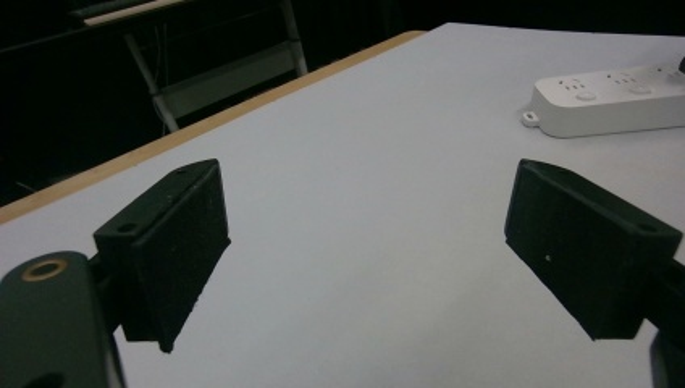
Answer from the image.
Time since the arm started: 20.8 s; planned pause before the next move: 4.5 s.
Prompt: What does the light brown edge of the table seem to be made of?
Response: It seems to be made of wood.

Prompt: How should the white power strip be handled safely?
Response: Keep it dry and grip its casing.

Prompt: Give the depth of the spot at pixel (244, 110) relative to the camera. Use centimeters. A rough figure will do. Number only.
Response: 52

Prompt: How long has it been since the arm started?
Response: 20.8 s

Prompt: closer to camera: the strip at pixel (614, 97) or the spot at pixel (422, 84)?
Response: strip at pixel (614, 97)

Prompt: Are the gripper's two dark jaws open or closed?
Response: Open

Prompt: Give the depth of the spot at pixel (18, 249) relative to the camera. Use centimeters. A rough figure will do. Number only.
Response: 33

